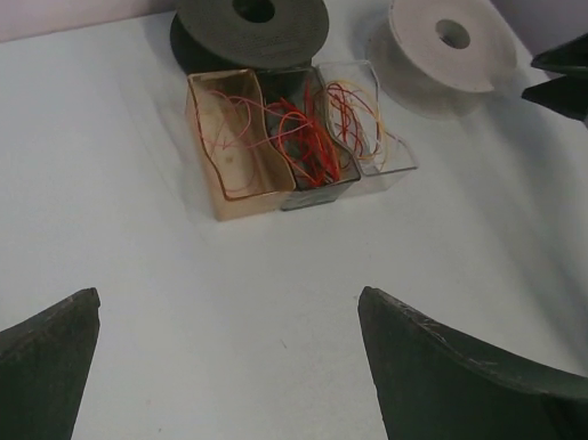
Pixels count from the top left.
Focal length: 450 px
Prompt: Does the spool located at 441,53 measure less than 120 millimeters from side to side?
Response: No.

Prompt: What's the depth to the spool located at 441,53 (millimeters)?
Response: Approx. 596 millimeters.

